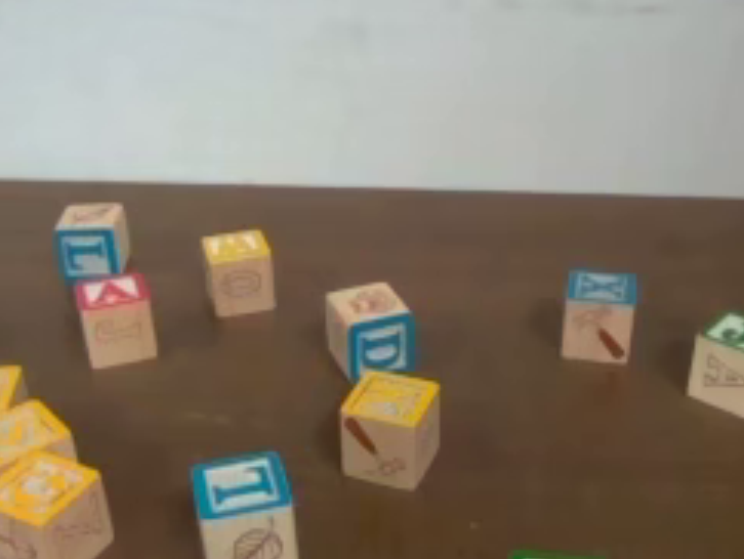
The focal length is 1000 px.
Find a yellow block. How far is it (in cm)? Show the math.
Location: (391, 397)
Endpoints: (351, 391), (433, 405)
Apparent size = √((433 − 351)² + (405 − 391)²) = 83 px
Actual size ≈ 3.2 cm
Distance = focal length × actual size ÷ apparent size = 1000 × 3.2 ÷ 83 = 38.6 cm
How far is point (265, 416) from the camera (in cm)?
42.7
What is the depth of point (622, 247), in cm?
57.0
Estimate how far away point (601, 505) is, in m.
0.38
